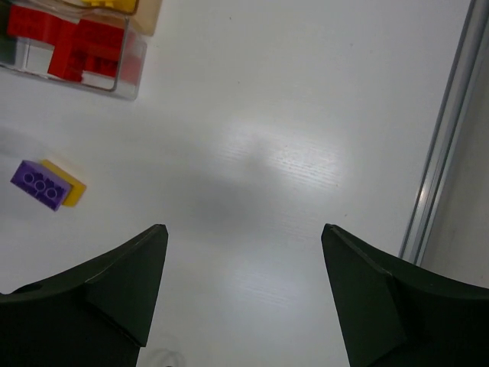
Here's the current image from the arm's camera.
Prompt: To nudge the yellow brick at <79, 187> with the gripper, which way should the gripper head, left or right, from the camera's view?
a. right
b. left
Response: b.

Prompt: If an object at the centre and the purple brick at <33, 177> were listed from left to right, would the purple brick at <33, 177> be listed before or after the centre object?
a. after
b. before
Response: b.

